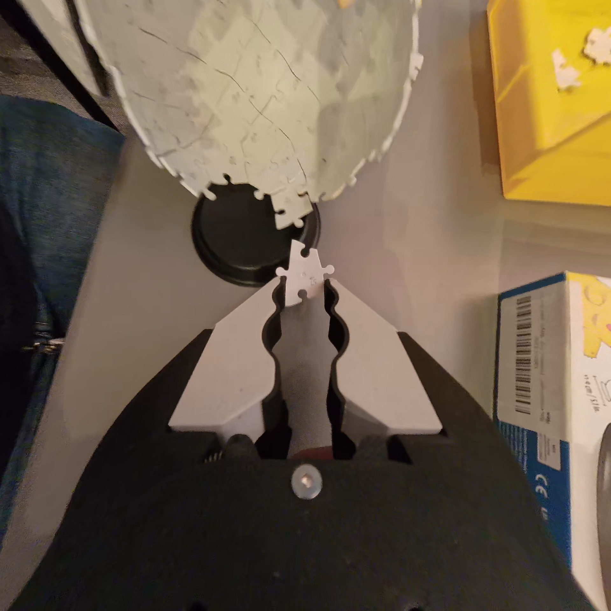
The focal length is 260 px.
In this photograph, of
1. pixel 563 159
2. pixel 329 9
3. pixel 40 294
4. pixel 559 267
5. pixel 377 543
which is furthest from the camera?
pixel 40 294

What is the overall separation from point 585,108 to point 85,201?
1.360 feet

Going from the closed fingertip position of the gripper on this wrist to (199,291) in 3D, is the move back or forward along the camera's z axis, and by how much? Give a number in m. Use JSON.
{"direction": "forward", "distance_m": 0.023}

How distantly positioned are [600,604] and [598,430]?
0.07 meters

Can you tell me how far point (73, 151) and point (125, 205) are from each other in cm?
9.2

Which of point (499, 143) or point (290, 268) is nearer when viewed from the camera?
point (290, 268)

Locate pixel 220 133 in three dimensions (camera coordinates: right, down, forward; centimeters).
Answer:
(-5.2, -10.4, 15.6)

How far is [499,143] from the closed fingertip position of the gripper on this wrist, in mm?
185

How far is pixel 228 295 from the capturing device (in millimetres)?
176

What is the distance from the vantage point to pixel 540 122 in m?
0.14

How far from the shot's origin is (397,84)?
0.11 metres

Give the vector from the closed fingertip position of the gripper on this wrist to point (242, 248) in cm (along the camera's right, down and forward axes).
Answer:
(-4.2, -2.3, 1.8)

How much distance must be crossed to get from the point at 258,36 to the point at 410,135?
0.418ft

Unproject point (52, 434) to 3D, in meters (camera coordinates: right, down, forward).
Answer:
(-0.155, 0.079, 0.157)

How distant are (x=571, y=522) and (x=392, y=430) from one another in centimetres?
12.3

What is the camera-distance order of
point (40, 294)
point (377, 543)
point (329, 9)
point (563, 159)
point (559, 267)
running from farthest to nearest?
point (40, 294)
point (559, 267)
point (563, 159)
point (329, 9)
point (377, 543)

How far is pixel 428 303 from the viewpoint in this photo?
0.18m

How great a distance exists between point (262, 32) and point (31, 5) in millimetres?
93

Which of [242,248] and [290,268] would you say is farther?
[242,248]

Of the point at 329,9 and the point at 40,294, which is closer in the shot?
the point at 329,9

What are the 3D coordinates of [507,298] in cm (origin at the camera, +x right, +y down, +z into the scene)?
(13.3, -0.5, 16.8)

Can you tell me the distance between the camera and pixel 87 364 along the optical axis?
0.17 meters

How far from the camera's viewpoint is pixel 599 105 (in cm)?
20.6

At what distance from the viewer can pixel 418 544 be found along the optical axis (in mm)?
42

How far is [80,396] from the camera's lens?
0.16 m

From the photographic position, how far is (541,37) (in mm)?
156

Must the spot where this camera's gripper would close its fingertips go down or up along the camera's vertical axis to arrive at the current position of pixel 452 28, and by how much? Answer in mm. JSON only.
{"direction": "up", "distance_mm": 225}
